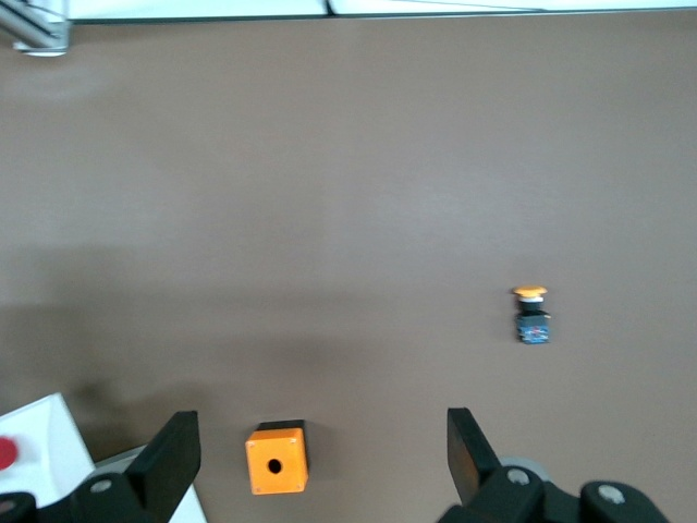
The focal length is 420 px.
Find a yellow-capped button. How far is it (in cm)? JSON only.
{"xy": [529, 312], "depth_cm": 58.5}
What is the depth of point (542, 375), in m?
0.610
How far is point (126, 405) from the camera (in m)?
0.663
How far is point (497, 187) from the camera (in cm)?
60.4
